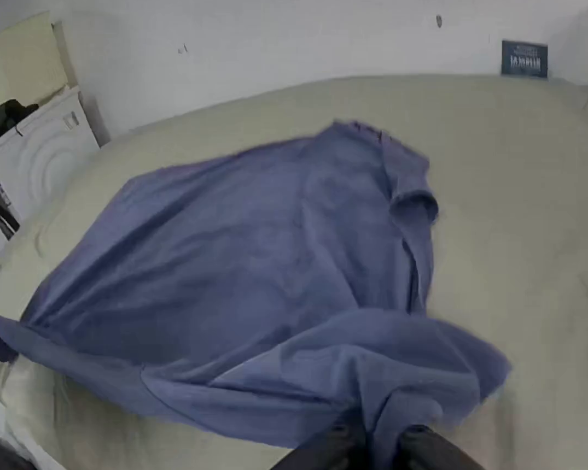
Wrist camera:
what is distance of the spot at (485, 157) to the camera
0.357 m
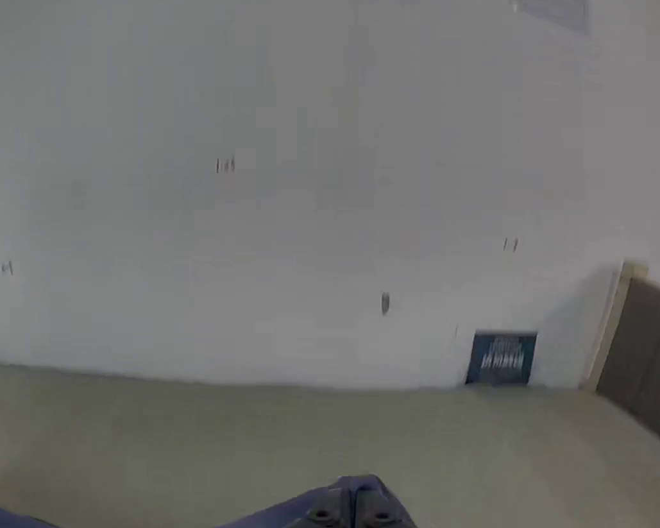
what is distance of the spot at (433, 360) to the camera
0.801 m
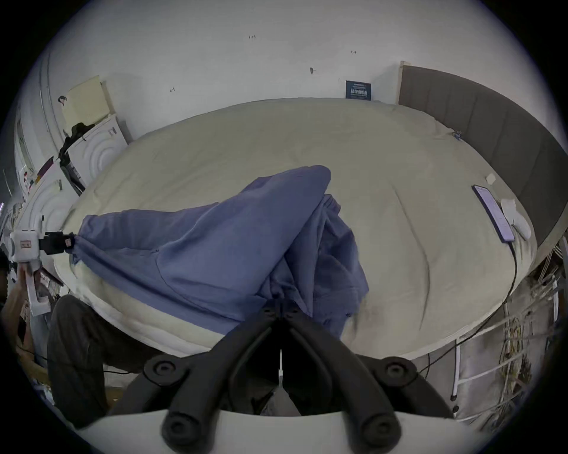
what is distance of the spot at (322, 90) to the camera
0.832 m
